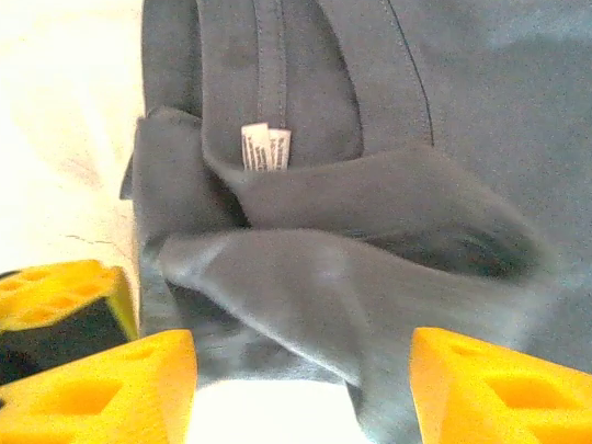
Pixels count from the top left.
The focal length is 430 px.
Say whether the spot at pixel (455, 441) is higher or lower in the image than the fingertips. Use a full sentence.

In the image, the spot at pixel (455, 441) appears lower than the fingertips.

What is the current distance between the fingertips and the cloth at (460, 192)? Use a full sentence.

Measured from the fingertips, the cloth at (460, 192) is 9.4 cm away.

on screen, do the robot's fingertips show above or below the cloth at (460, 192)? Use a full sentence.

The robot's fingertips appear below the cloth at (460, 192) in the picture.

